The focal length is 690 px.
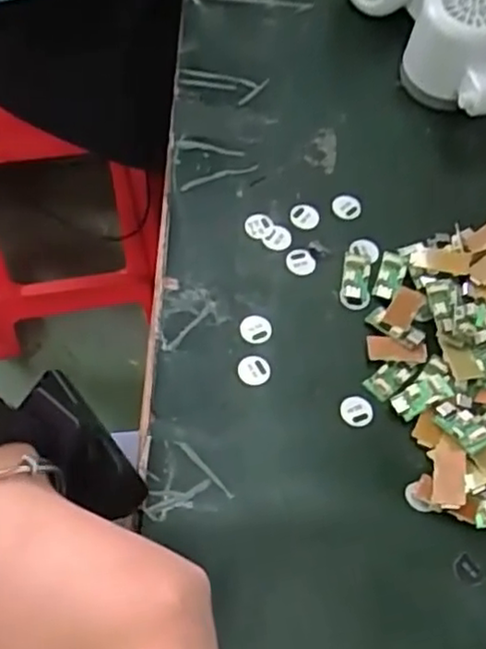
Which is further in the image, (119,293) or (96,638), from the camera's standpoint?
(119,293)

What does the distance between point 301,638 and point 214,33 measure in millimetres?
391

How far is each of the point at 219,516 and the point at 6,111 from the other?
2.178 feet

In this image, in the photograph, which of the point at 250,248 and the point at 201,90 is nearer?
the point at 250,248

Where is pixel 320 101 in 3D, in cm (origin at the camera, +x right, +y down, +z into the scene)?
(5.1, -14.4, 48.2)

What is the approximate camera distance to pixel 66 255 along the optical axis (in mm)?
1255

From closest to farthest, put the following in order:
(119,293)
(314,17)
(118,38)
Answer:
1. (314,17)
2. (118,38)
3. (119,293)

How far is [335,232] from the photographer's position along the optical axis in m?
0.423

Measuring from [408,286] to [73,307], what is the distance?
2.661ft

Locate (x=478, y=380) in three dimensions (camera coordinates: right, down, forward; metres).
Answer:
(0.126, 0.031, 0.370)

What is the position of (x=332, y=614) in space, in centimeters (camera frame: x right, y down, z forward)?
(4.1, 13.3, 30.0)

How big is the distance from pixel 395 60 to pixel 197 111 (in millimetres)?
152

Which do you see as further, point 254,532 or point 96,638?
point 254,532

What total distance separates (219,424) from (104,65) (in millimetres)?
535

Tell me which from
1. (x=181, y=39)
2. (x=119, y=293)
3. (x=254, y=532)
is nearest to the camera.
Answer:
(x=254, y=532)

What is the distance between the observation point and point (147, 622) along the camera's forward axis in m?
0.185

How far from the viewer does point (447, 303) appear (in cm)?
38.7

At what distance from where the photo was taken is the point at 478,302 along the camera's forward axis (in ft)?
1.278

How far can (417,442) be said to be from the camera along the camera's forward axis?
353 mm

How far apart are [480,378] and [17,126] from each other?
26.27 inches

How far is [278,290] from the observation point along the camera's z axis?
0.398m

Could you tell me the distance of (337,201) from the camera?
434 mm

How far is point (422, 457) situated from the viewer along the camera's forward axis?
0.350 meters
